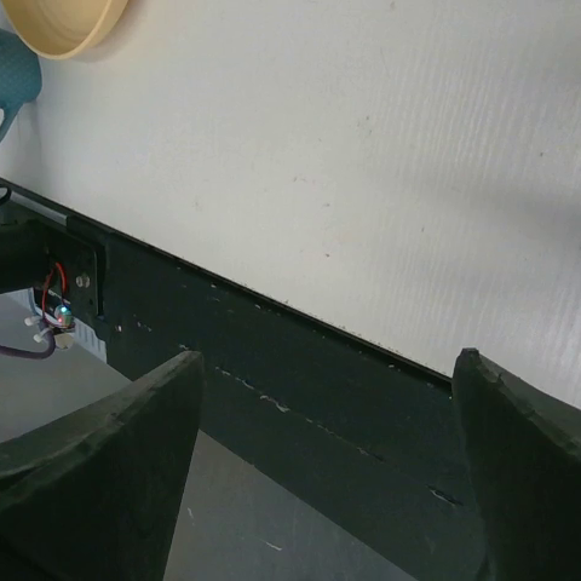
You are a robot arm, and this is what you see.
Would taping a card over the right half of the image leave the yellow plate at [59, 27] mostly uncovered? -> yes
Would the yellow plate at [59, 27] be left of centre in a horizontally flipped copy of this image? -> no
